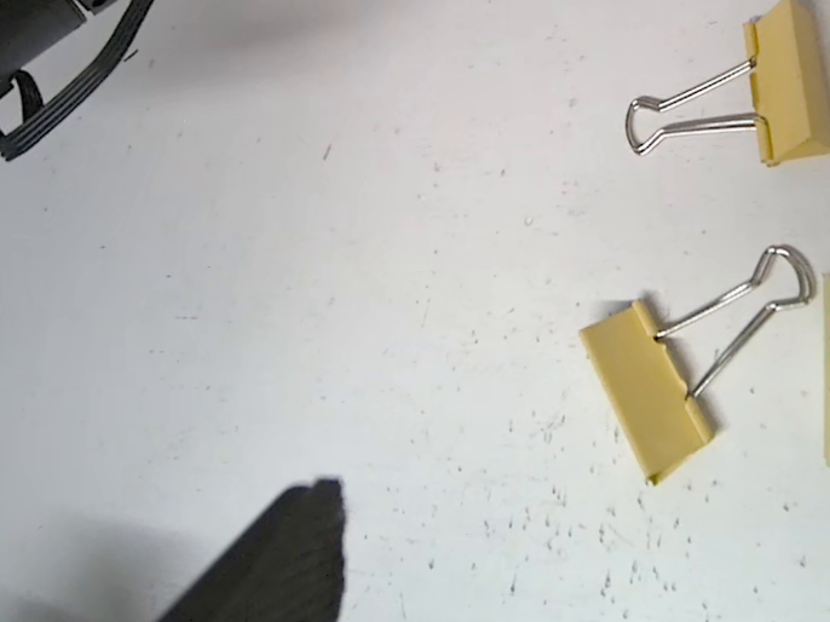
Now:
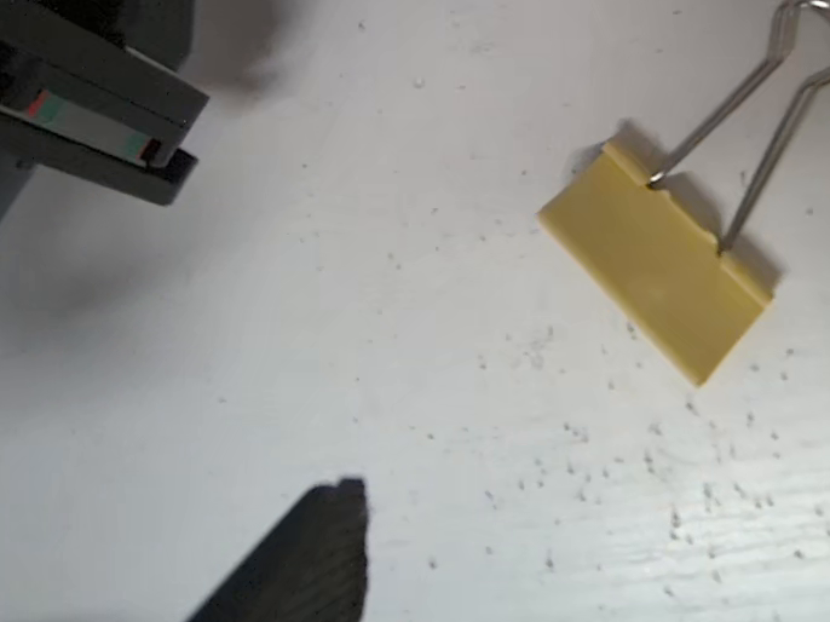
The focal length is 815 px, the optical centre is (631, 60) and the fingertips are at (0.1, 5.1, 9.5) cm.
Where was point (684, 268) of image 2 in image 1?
[661, 402]
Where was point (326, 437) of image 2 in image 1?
[389, 447]
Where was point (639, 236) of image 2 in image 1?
[639, 370]
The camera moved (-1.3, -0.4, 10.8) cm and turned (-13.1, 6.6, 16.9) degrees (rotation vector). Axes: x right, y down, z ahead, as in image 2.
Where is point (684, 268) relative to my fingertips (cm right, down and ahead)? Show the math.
In image 1: (661, 402)
Lens distortion: small, but non-square pixels can throw off triangulation
Depth ≈ 18.3 cm
Right of the camera ≈ 1.2 cm
Down from the camera ≈ 4.4 cm
Offset = (right, down, depth) - fingertips = (1.2, 4.4, 18.3) - (0.1, 5.1, 9.5) = (1.1, -0.7, 8.8) cm
Would the fingertips close on that exact spot? no
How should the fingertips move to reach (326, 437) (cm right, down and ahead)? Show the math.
In image 1: (389, 447)
Lens distortion: small
Without the rotation = (389, 447) rotated by (13.1, -6.6, -16.9) degrees = (402, 311)
Parallax in y = 311 - 437 = -126 px
Pixels from centre = 311 - 60 = 251 px
Depth = (focal length × move down - pixels from centre × move ahead) / parallax = (815 × (-0.4) - 251 × 10.8) / (-126) = (-326 - 2710.8) / (-126) = -3036.8 / (-126) = 24.1 cm
Right of the camera ≈ -9.1 cm
Down from the camera ≈ 10.4 cm
Offset = (right, down, depth) - fingertips = (-9.1, 10.4, 24.1) - (0.1, 5.1, 9.5) = (-9.2, 5.3, 14.6) cm
Would the fingertips close on that exact spot? no
